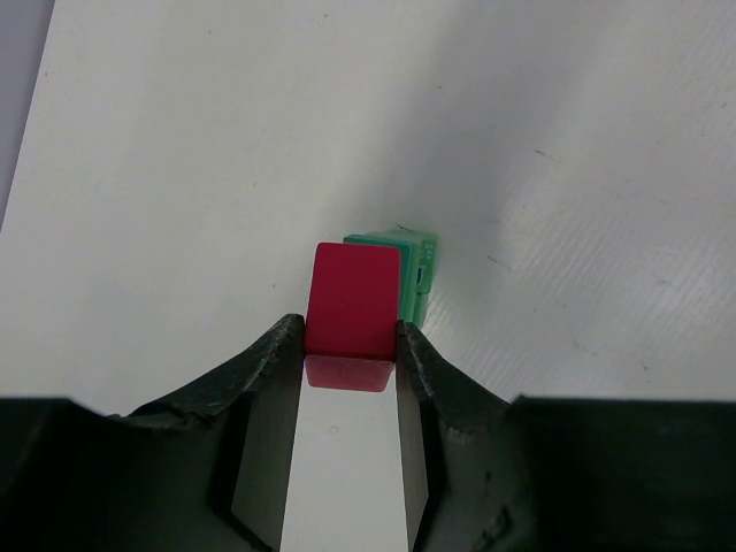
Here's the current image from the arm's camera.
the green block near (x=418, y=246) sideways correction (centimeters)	right: 3.0
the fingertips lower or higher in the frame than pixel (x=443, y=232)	lower
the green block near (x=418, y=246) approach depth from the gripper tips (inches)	2.7
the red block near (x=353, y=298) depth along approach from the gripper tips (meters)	0.008
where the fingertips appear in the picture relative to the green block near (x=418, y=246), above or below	below
